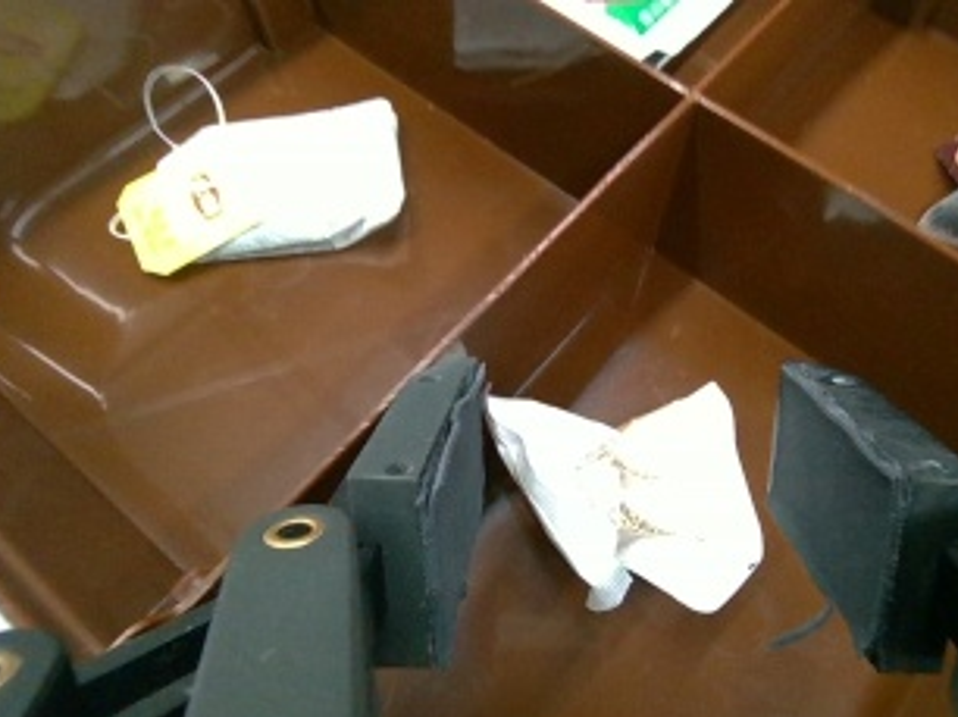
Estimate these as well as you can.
<question>If the white tissue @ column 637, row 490 were shoved to the right across the picture, would it head toward the middle or the edge?</question>
<answer>The edge.</answer>
<question>After turning this image a quarter turn clockwise, is the yellow tag @ column 186, row 217 below or above the white tissue?</question>
<answer>Above.</answer>
